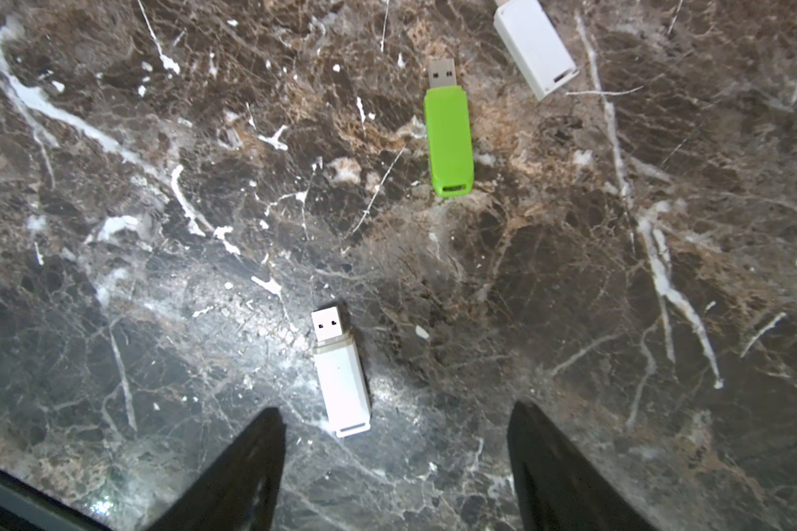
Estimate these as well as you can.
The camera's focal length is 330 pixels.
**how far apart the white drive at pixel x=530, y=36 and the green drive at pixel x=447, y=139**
5.6 cm

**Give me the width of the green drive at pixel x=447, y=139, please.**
1.9 cm

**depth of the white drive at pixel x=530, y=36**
14.3 cm

